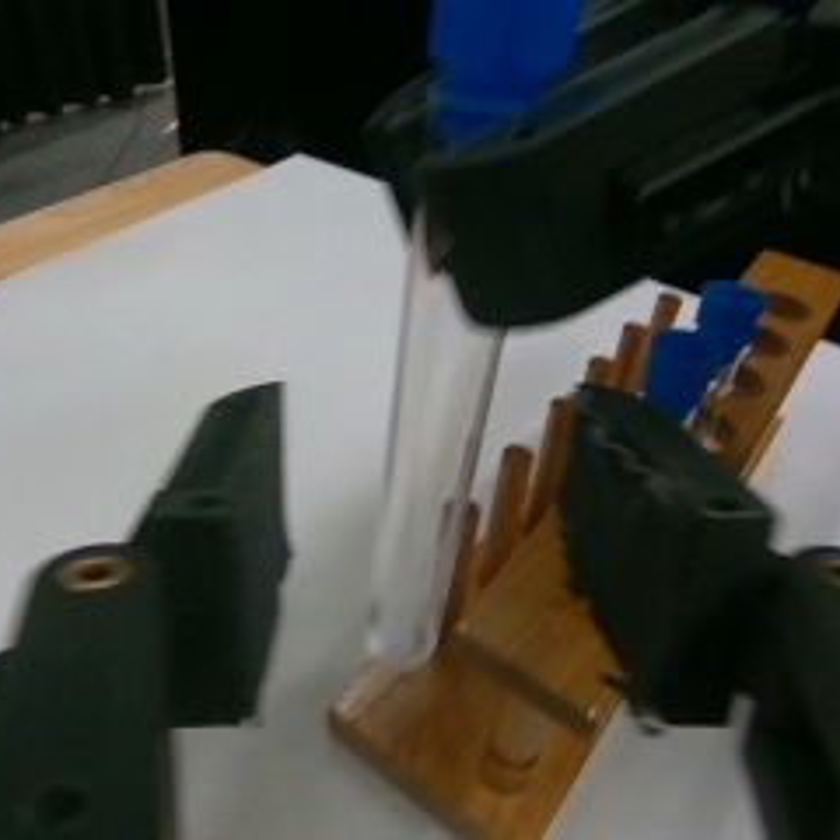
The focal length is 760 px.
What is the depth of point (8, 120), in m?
2.165
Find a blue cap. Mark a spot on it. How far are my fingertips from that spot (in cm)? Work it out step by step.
Where the fingertips would meet: at (422, 471), depth ~ 11.4 cm
Blue cap: at (502, 85), depth ~ 8.4 cm
Ahead = object depth - fingertip depth = 8.4 - 11.4 = -3.0 cm
Right of the fingertips ~ 0.6 cm
Down from the fingertips ~ -4.5 cm
Total distance = sqrt(ahead**2 + right**2 + down**2) = sqrt((-3.0)**2 + 0.6**2 + (-4.5)**2) = 5.4 cm
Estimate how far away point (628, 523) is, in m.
0.080
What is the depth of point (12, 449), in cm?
32.2
